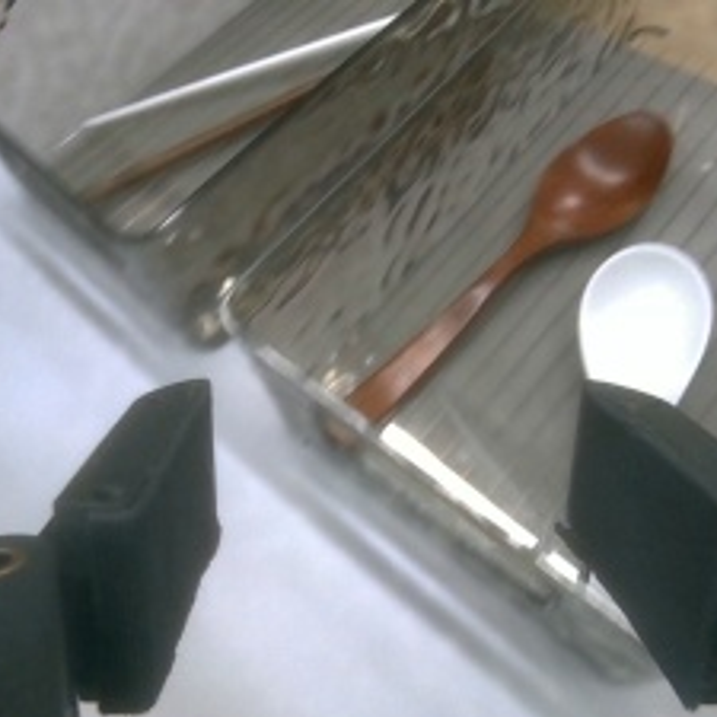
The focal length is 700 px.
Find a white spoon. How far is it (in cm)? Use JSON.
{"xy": [648, 320], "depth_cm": 23.8}
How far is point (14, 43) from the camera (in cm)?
30.0
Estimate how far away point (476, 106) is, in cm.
29.0
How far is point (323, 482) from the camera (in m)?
0.252
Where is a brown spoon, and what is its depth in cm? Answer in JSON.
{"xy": [524, 240], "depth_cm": 26.6}
